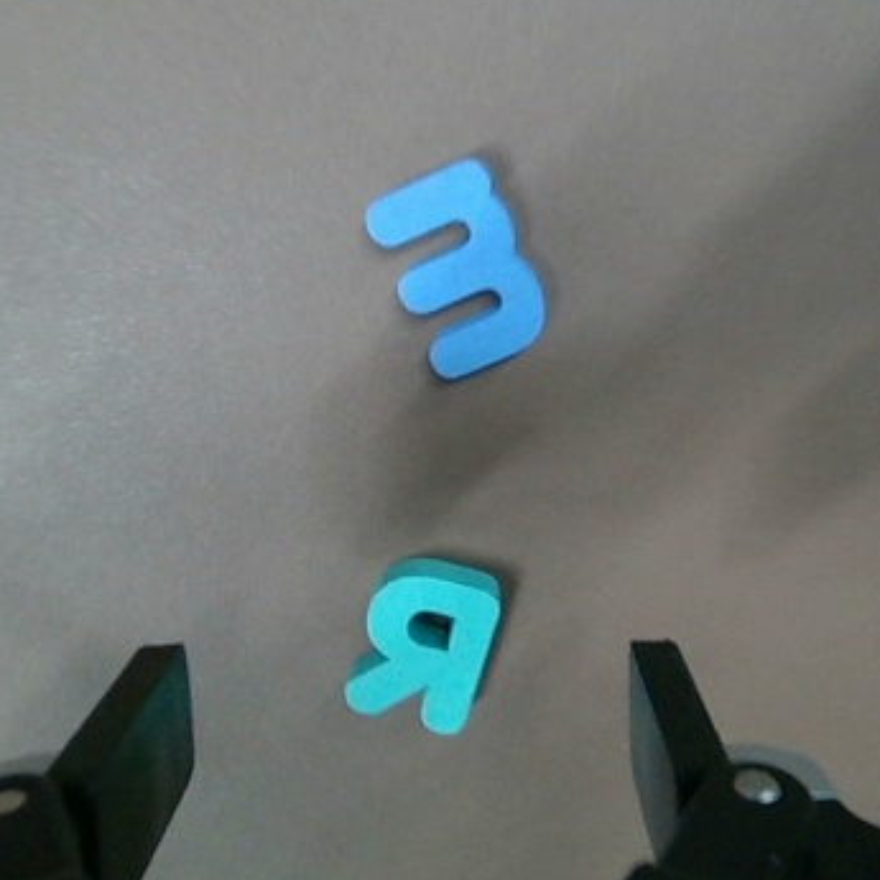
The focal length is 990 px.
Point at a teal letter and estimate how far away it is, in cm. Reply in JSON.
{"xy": [432, 610], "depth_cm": 20.1}
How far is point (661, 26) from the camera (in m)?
0.180
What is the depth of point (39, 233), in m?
0.194
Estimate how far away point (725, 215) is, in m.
0.187
